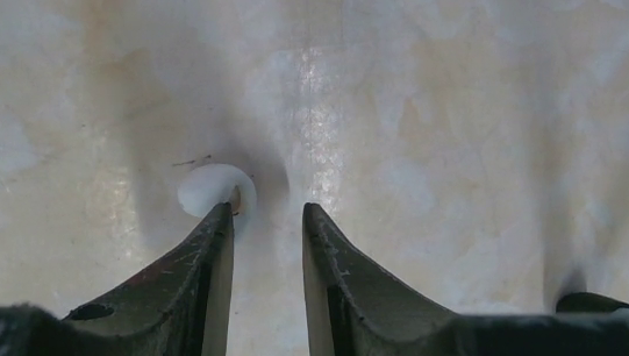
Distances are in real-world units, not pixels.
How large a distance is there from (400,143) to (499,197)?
46 mm

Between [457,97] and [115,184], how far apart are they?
115 mm

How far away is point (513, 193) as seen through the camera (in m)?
0.189

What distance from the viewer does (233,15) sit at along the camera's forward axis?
145mm

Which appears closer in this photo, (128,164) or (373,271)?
(373,271)

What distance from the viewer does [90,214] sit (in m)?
0.152

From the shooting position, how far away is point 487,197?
18.7cm

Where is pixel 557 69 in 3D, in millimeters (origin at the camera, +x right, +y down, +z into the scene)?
(84, -38, 177)

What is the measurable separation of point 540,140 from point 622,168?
40 mm

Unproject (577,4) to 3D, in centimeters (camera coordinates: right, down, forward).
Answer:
(8.9, -5.9, 17.2)

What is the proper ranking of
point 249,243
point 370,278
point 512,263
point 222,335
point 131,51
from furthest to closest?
point 512,263
point 249,243
point 131,51
point 222,335
point 370,278

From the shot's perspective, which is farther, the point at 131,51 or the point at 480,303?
the point at 480,303

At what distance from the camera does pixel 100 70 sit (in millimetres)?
140

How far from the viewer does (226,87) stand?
0.495 feet

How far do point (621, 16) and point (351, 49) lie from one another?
0.099 metres

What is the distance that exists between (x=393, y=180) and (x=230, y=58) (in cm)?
6.9

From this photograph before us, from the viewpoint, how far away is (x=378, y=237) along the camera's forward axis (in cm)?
18.1

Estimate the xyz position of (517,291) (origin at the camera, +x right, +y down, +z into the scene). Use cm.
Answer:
(7.9, 4.4, 20.4)

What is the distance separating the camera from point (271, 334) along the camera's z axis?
0.182 meters

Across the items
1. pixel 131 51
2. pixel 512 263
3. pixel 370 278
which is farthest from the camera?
pixel 512 263

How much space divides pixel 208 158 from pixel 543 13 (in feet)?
0.398

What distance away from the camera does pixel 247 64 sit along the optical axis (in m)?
0.150

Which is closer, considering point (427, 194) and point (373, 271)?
point (373, 271)
